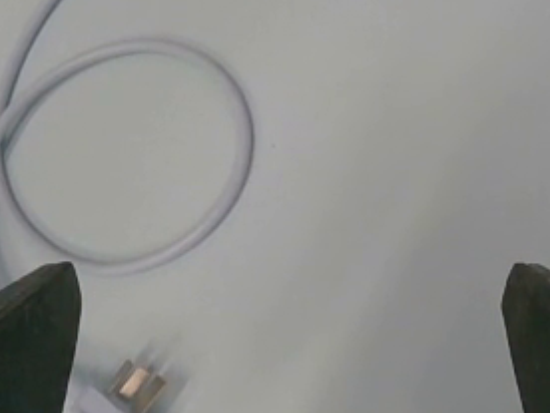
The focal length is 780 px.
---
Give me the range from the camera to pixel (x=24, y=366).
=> 12.2cm.
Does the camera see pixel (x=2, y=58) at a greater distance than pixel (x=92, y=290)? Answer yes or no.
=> Yes.
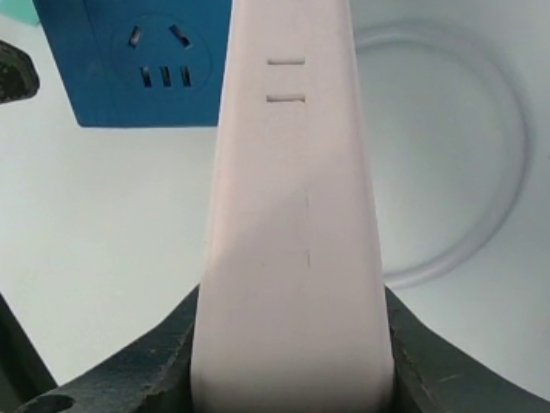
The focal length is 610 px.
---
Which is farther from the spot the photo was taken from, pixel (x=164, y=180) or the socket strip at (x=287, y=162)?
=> Pixel (x=164, y=180).
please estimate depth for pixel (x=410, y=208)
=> 28.9cm.
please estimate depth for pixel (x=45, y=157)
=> 46.5cm.
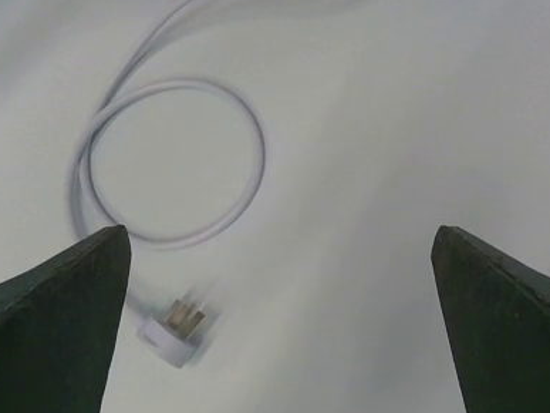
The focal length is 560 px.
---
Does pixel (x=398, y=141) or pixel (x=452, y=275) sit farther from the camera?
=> Pixel (x=398, y=141).
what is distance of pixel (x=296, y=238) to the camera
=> 37.5cm.
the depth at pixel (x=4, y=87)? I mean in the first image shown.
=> 45.7cm.
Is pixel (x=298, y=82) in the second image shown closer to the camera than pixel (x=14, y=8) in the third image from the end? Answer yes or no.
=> Yes.
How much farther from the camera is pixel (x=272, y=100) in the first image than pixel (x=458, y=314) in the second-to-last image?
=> 14.3cm.
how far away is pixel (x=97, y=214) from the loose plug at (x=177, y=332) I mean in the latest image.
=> 11.4cm.
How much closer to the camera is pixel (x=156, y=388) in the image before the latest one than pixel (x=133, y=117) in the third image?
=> 35.8cm.
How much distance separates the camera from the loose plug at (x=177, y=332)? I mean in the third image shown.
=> 36.8cm.
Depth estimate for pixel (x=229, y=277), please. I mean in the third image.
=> 37.8cm.
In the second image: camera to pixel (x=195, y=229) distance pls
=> 36.4cm.
